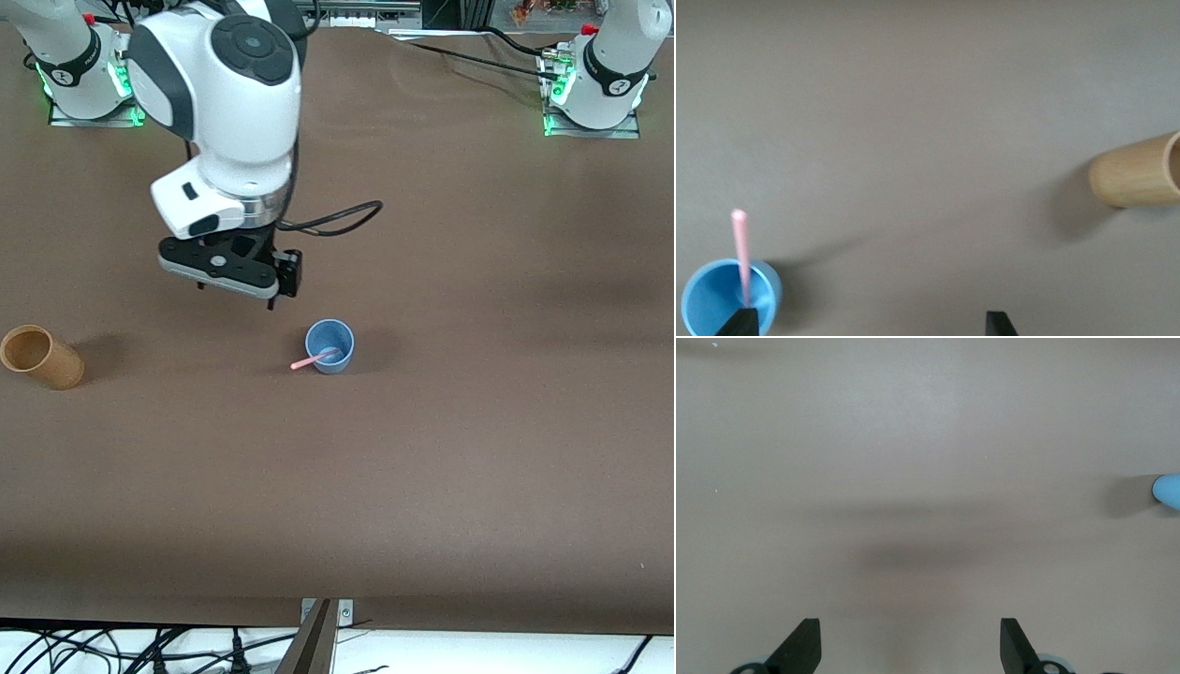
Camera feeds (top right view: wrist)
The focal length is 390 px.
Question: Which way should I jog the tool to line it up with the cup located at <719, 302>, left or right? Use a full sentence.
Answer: In this image, the cup located at <719, 302> sits on the gripper's left.

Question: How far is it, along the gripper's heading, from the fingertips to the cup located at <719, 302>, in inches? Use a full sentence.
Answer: In the pointing direction, the distance still to close between the jaws and the cup located at <719, 302> is 9.2 in.

